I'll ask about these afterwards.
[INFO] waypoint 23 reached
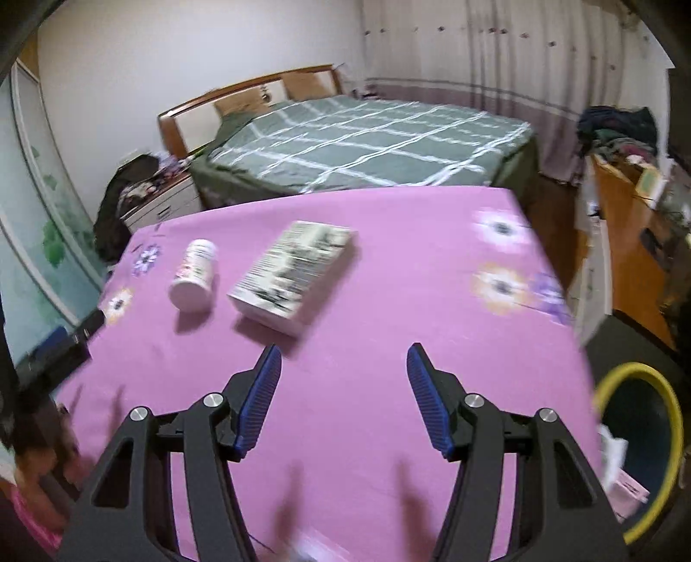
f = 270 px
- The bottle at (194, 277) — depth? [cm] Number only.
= 23.8
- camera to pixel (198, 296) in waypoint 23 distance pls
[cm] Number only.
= 24.3
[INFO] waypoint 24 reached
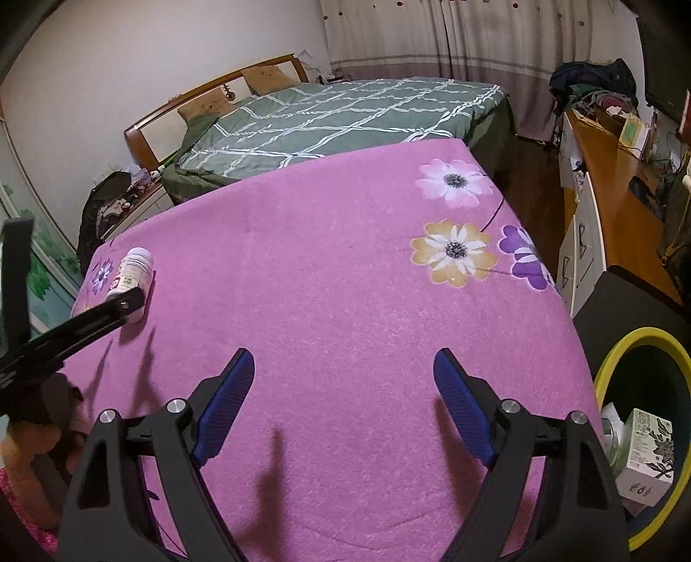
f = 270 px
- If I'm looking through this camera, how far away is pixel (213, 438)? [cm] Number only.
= 6.4
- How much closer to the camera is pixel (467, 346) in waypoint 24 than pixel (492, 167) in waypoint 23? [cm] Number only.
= 65.6
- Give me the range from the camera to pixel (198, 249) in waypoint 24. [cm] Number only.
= 25.9
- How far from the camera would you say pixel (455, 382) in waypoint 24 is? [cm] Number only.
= 8.8
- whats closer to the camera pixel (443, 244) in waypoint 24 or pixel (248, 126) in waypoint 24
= pixel (443, 244) in waypoint 24
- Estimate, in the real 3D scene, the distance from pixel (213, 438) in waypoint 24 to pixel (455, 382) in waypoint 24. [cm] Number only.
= 8.6
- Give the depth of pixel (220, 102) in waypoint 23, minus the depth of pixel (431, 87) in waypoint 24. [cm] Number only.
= 36.4
